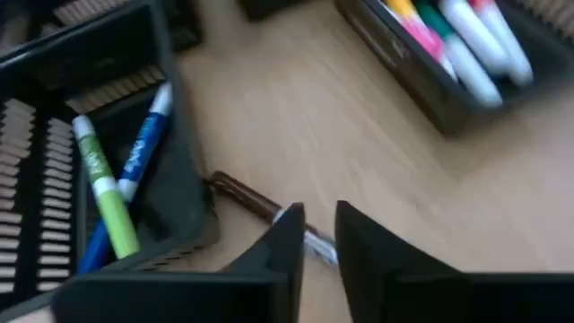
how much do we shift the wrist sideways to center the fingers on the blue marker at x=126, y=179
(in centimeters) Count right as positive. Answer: -10.8
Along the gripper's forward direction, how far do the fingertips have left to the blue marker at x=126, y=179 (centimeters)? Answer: 6.4
